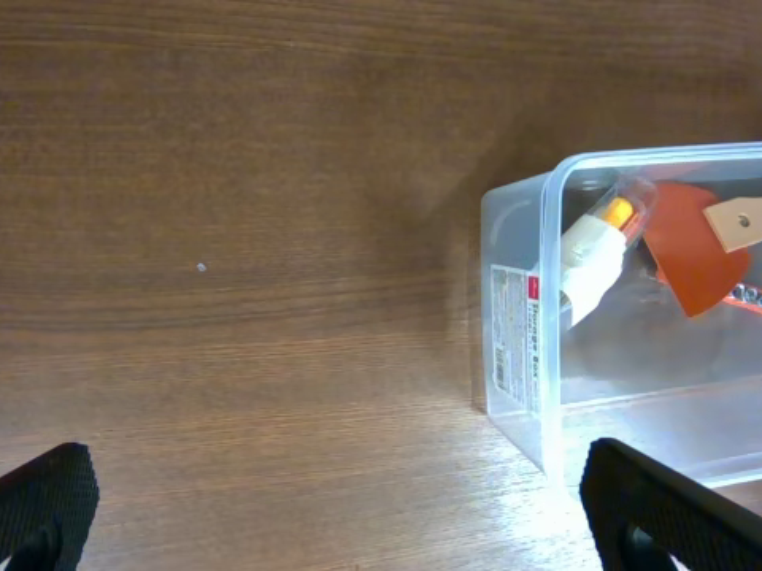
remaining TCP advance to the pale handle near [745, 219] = 0.273 m
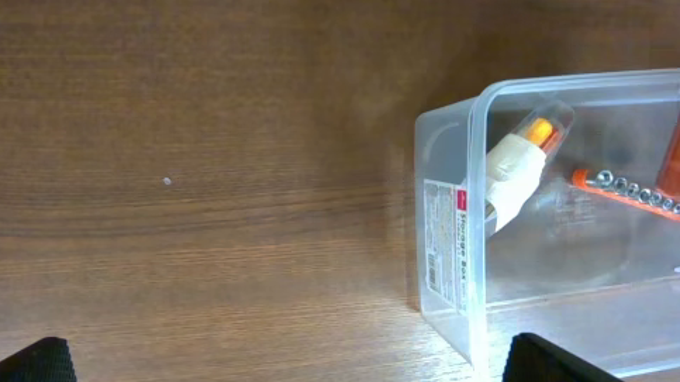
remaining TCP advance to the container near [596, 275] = 0.254 m
